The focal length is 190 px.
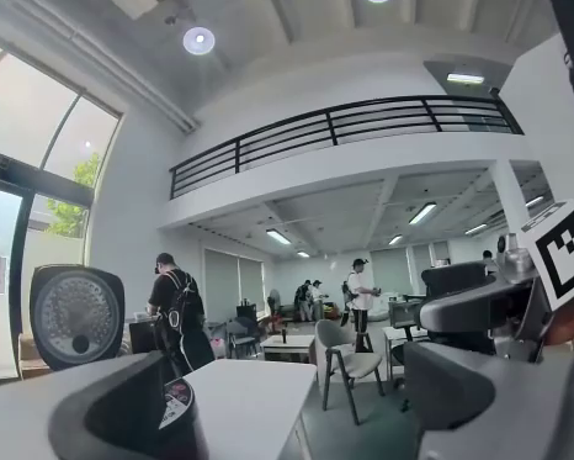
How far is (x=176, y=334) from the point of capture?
4.708ft

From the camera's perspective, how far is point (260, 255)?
262.46 inches

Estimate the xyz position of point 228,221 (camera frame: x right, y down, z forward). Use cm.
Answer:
(-121.7, -19.5, 381.7)

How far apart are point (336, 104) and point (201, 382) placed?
348.0cm

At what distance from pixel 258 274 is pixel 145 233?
13.826ft

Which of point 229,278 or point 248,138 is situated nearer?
point 248,138

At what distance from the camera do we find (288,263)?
22.942ft

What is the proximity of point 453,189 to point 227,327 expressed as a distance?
200.42 inches

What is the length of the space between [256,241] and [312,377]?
16.177 ft

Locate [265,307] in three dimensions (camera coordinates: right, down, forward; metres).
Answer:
(-0.791, 2.800, 6.338)

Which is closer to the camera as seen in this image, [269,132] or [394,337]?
[394,337]

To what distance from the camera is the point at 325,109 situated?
8.369 feet

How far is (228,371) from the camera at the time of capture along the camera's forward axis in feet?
2.382

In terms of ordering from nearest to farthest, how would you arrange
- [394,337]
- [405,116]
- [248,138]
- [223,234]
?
[394,337], [405,116], [248,138], [223,234]

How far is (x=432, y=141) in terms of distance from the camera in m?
1.848

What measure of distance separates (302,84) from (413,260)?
5.650 meters

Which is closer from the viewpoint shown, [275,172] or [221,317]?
[275,172]

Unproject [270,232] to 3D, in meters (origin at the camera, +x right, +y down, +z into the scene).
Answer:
(-0.336, 0.046, 3.768)

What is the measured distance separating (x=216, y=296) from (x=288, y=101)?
4348 mm

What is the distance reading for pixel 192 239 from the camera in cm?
380.3

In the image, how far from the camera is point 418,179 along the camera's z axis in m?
2.541

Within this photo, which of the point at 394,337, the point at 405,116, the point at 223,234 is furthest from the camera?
the point at 223,234

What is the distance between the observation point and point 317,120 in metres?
2.676
